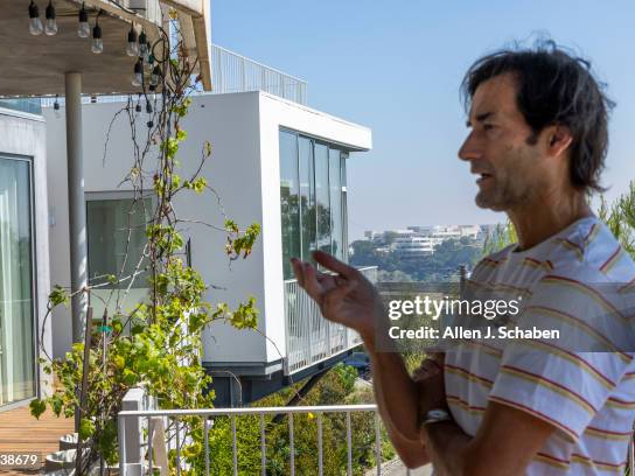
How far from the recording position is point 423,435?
92cm

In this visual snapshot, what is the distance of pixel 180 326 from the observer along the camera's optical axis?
4.31 m

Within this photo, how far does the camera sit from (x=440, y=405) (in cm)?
96

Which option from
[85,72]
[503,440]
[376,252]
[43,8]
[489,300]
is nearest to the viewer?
[503,440]

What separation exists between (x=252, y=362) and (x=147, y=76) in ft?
20.8

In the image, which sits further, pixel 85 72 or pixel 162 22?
pixel 85 72

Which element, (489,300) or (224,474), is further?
(224,474)

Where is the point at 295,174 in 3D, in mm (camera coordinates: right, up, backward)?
(-295, 869, -12818)

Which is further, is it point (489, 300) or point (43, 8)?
point (43, 8)

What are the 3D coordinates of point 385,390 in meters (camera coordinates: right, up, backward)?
(0.07, -0.15, -0.94)

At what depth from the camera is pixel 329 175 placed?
14.2m

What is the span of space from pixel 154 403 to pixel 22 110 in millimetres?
5648

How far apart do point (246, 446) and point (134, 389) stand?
6689 millimetres

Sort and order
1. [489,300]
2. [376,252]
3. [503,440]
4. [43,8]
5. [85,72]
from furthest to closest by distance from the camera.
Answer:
[85,72]
[43,8]
[376,252]
[489,300]
[503,440]

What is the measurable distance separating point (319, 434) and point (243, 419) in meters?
7.59

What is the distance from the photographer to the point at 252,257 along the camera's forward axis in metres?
11.7

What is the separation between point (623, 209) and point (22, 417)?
8072 mm

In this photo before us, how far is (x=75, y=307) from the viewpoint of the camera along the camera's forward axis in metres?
5.70

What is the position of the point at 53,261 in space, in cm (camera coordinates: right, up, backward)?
(-332, -30, -1176)

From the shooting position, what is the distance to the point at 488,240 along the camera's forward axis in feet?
23.0

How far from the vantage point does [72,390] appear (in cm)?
414

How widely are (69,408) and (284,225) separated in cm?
821

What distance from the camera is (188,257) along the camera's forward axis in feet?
37.5
